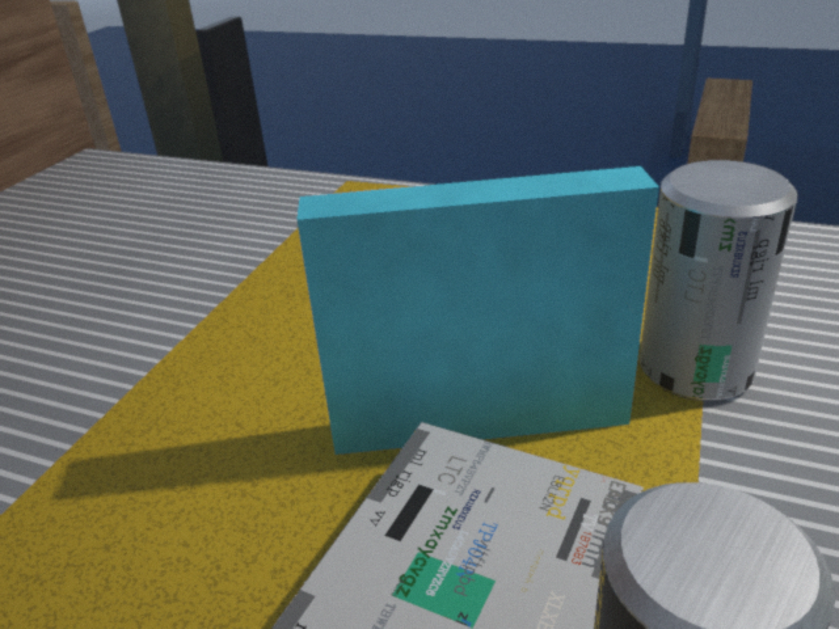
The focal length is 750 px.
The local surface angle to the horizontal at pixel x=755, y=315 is 90°.
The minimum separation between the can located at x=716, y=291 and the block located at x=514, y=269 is 2.3 centimetres.
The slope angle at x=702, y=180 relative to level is 0°.
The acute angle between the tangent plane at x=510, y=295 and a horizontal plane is 90°.
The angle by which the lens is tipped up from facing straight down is 57°.
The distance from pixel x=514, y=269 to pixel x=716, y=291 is 11.2 centimetres.
